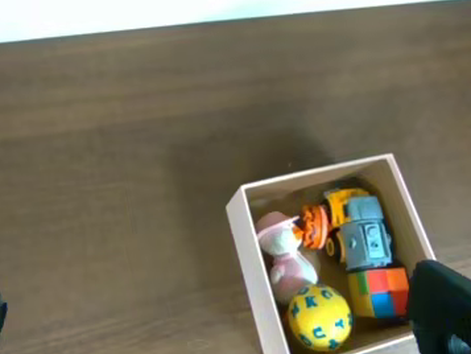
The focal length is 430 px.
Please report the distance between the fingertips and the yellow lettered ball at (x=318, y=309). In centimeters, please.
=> about 38.1 cm
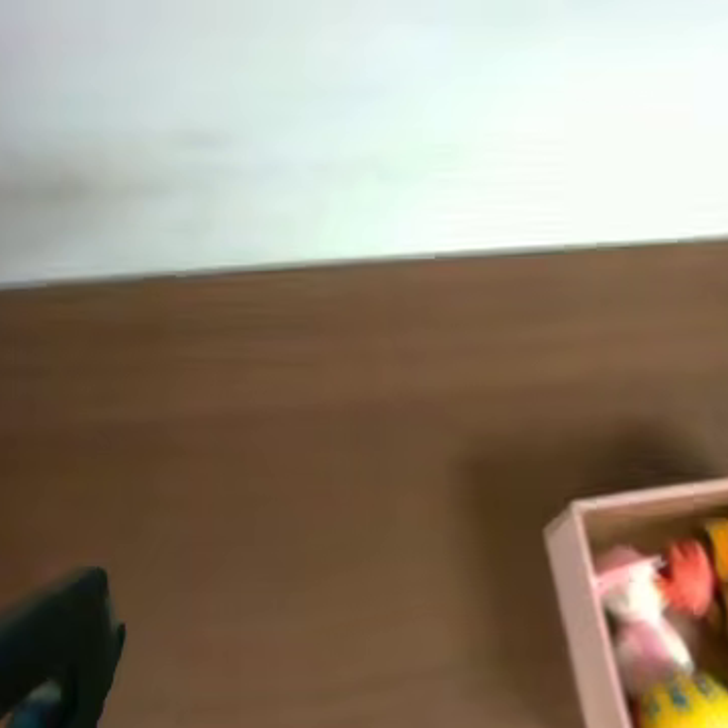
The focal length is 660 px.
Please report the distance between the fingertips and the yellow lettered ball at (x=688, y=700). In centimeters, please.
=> about 40.1 cm
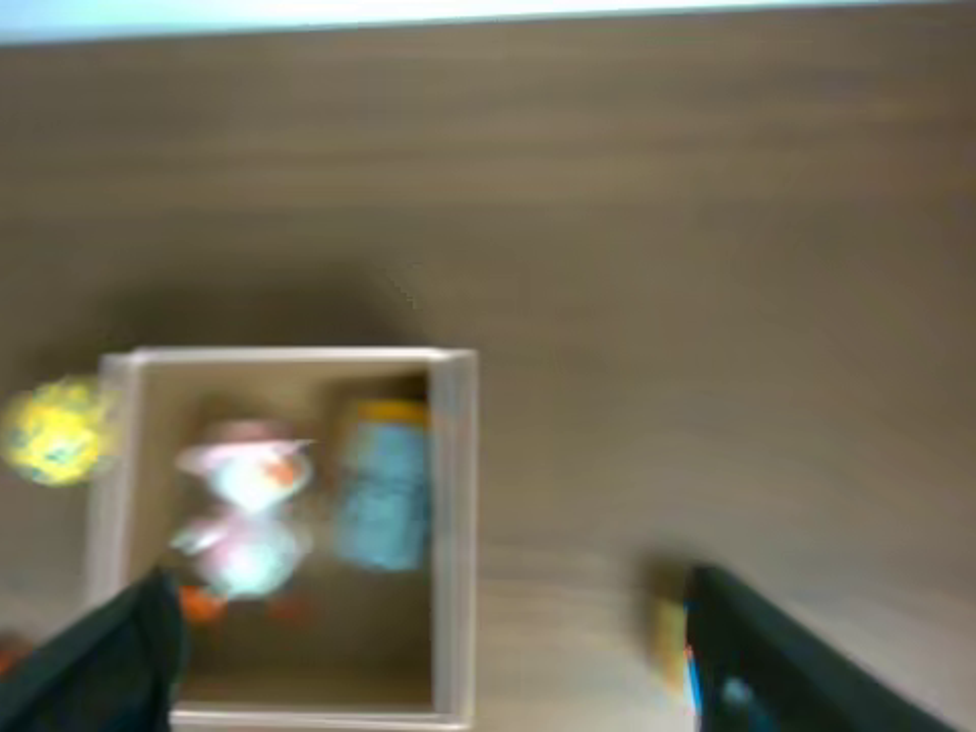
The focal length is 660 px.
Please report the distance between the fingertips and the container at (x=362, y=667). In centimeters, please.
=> about 34.5 cm
